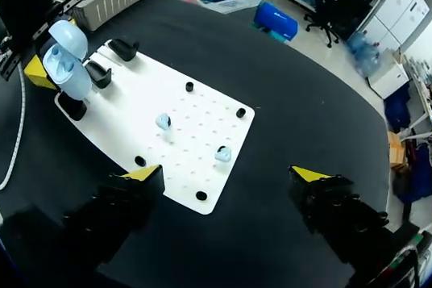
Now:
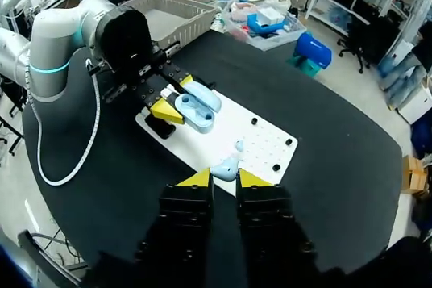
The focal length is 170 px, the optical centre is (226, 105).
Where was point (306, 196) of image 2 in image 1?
[273, 188]
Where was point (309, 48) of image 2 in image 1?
[273, 19]
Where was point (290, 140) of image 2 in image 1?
[243, 110]
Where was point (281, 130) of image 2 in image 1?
[230, 97]
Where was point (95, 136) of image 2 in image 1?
[23, 128]
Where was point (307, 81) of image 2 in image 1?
[266, 41]
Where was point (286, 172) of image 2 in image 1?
[240, 154]
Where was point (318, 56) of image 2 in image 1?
[283, 27]
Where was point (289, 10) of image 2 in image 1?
out of view
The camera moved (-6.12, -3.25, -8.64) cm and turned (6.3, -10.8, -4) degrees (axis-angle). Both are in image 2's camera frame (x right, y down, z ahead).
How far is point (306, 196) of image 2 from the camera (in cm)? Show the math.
Same point in image 1: (273, 188)
Lens distortion: too large to triangulate
Depth by eye ~ 26.6 cm
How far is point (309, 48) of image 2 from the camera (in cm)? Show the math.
Same point in image 1: (273, 19)
Lens distortion: too large to triangulate
Depth by eye ~ 116.6 cm
